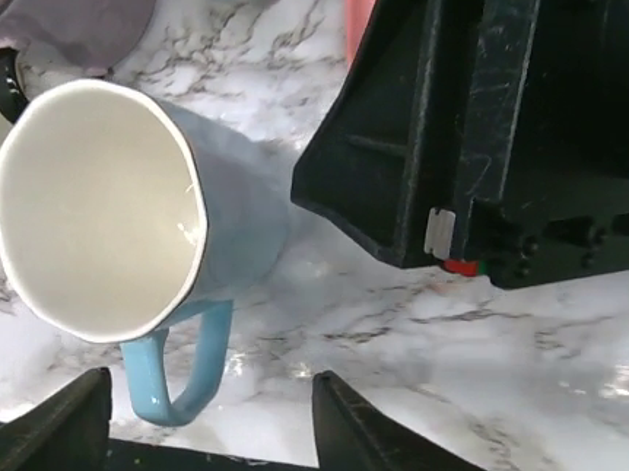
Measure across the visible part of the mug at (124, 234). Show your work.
Physical size ≈ 7.9 cm
Edges: (78, 335), (182, 110)
Size in pixels = √((182 - 78)² + (335 - 110)²) = 248 px
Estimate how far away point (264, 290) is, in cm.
27.9
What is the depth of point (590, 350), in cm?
22.7
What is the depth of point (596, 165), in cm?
10.0
